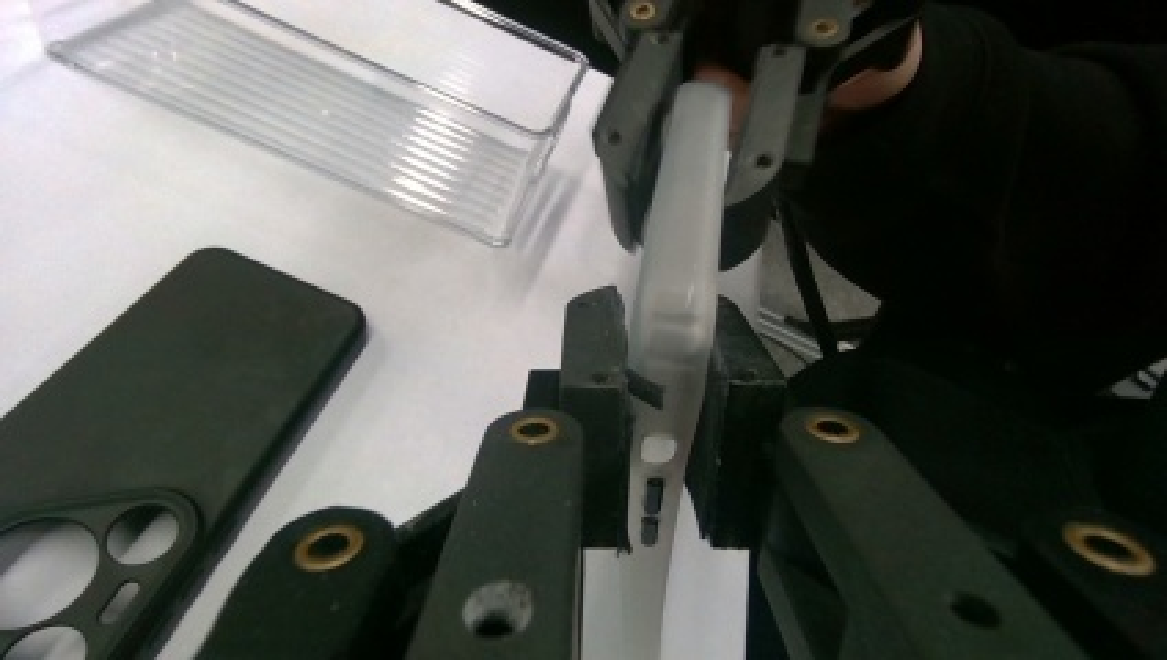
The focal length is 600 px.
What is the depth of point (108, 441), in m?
0.19
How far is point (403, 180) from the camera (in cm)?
32.6
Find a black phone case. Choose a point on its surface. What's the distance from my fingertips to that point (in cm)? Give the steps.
Where the fingertips would meet: at (636, 340), depth ≈ 11.2 cm
Black phone case: at (161, 427), depth ≈ 19.9 cm
Forward = object depth - fingertip depth = 19.9 - 11.2 = 8.7 cm
Right of the fingertips ≈ -15.2 cm
Down from the fingertips ≈ 3.1 cm
Distance = √(forward² + right² + down²) = √(8.7² + (-15.2)² + 3.1²) = 17.8 cm
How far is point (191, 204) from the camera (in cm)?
27.1
